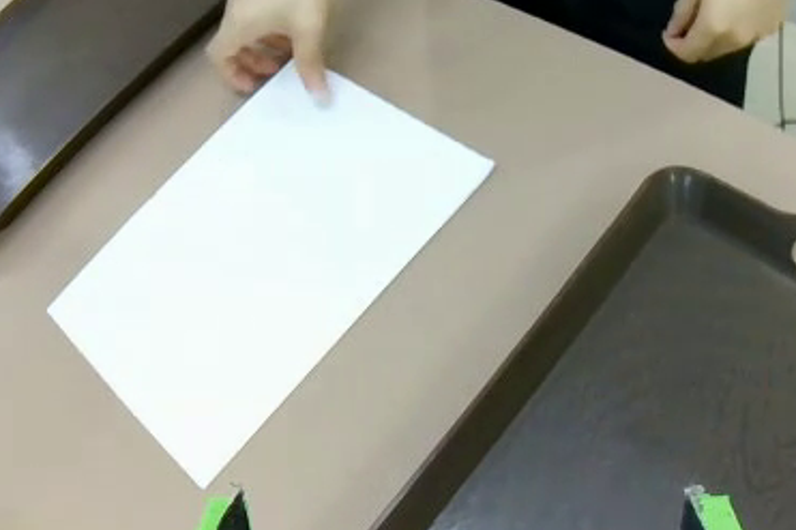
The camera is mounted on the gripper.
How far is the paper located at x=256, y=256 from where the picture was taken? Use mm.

Measured from the camera, the paper located at x=256, y=256 is 536 mm away.

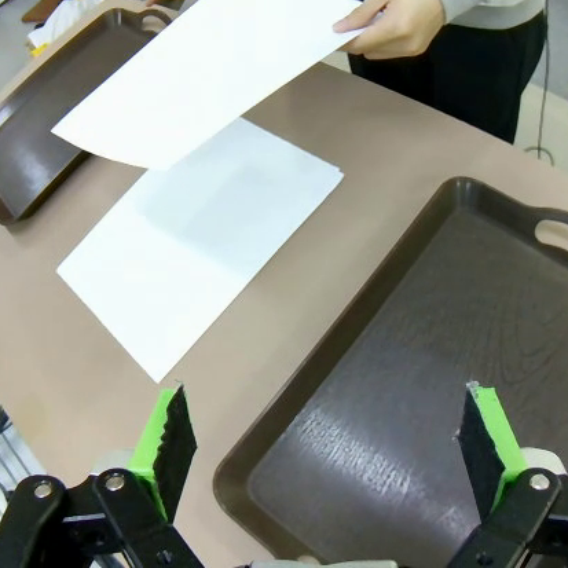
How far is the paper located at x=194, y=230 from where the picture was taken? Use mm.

Measured from the camera, the paper located at x=194, y=230 is 538 mm away.

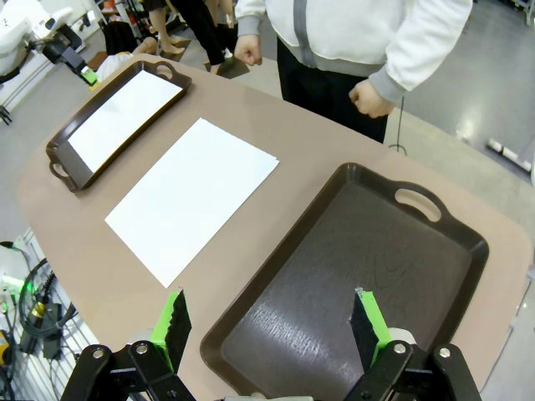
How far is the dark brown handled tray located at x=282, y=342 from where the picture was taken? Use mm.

Measured from the camera, the dark brown handled tray located at x=282, y=342 is 395 mm away.

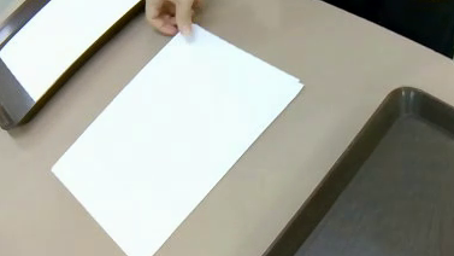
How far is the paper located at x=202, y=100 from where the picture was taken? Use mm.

Measured from the camera, the paper located at x=202, y=100 is 553 mm away.

